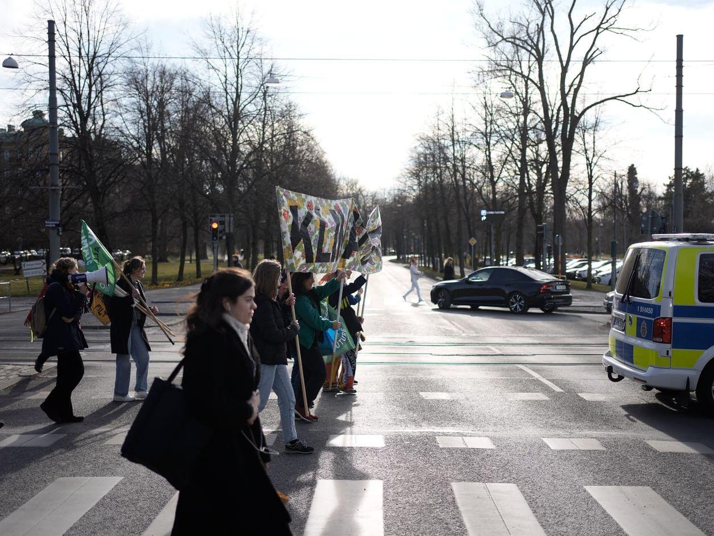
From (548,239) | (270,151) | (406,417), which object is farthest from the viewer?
(548,239)

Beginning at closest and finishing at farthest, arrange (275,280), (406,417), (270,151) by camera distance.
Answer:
(275,280)
(406,417)
(270,151)

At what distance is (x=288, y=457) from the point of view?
6929mm

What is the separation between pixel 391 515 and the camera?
5.30 meters

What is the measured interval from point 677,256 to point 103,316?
23.6ft

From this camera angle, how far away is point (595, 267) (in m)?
51.9

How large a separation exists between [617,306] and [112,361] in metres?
8.57

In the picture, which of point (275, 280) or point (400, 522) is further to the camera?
point (275, 280)

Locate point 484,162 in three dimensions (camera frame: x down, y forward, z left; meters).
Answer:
(-6.62, 48.49, -7.96)

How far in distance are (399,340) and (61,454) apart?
34.7ft

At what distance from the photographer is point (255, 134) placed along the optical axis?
42.8 metres

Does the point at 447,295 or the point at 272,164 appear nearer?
the point at 447,295

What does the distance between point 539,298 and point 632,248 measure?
14.6m

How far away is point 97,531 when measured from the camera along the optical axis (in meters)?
5.05

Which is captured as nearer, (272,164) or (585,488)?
(585,488)

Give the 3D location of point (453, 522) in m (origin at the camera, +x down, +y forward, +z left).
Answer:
(1.68, 5.15, -0.64)

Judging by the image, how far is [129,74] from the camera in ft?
131

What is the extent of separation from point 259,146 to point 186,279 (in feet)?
40.6

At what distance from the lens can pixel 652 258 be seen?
29.5ft

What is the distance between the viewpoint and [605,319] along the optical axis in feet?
74.6

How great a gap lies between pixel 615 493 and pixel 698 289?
143 inches

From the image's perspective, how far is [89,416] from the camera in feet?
29.2

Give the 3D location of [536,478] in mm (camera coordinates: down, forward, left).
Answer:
(1689, 6216, -1439)
